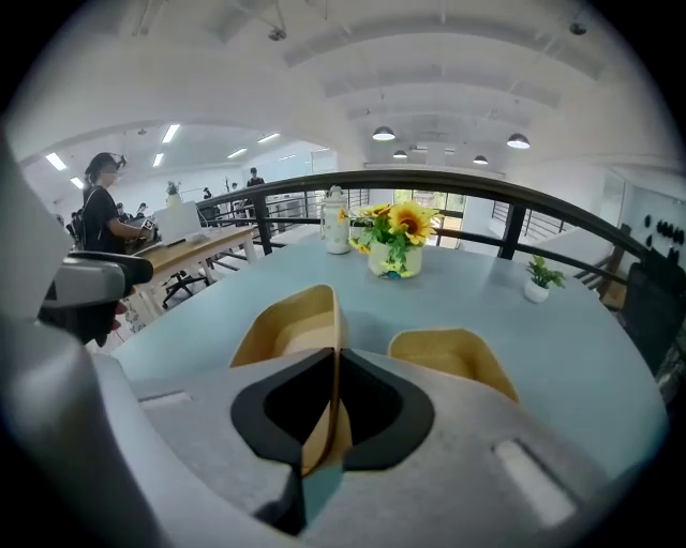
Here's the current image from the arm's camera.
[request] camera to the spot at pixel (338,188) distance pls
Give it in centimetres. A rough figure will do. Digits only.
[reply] 43
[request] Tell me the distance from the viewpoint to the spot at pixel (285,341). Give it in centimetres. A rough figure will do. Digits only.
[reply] 18
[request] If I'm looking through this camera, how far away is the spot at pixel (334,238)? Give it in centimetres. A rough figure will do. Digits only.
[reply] 47
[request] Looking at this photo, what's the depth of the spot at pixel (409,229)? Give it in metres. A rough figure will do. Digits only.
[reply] 0.30
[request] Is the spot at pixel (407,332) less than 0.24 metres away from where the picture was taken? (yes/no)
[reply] Yes.
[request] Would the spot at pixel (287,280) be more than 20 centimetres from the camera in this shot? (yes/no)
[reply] Yes.
